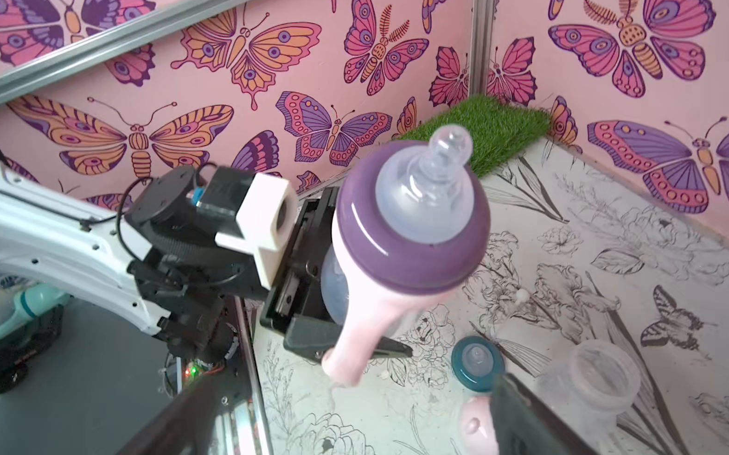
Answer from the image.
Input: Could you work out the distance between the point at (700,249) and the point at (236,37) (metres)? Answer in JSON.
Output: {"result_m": 0.805}
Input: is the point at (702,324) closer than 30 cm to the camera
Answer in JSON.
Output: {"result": false}
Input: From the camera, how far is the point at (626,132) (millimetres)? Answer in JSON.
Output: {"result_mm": 570}
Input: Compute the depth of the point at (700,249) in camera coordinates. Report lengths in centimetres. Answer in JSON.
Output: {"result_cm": 49.0}
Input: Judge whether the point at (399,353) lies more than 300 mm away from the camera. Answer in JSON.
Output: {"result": false}
